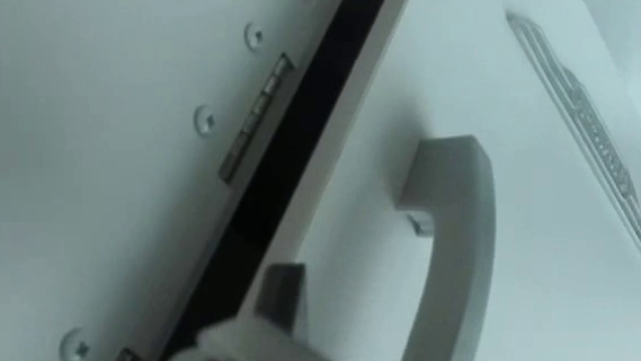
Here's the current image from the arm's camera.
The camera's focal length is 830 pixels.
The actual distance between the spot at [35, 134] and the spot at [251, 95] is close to 69 mm.
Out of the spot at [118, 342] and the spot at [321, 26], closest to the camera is the spot at [118, 342].
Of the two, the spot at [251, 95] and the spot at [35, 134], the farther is the spot at [251, 95].
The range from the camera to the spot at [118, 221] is 188 mm.
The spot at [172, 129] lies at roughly 205 mm from the camera.
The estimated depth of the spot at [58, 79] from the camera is 180 mm.
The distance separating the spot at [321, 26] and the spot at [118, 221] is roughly 104 mm.
